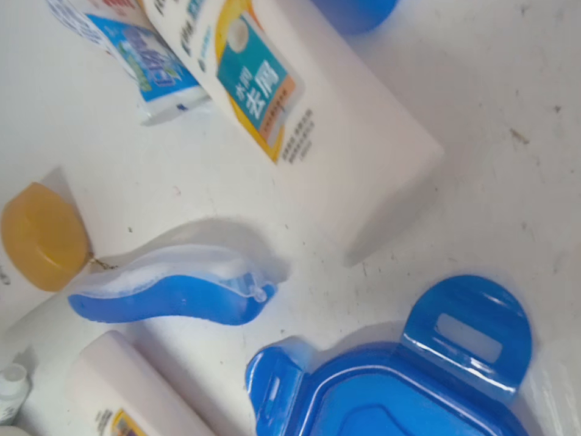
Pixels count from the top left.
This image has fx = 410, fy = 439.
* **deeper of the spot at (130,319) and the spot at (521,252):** spot at (130,319)
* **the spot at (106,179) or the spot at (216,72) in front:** spot at (216,72)
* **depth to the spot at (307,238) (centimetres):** 13.1
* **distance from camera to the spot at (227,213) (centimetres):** 15.0
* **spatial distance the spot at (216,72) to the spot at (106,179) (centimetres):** 9.0
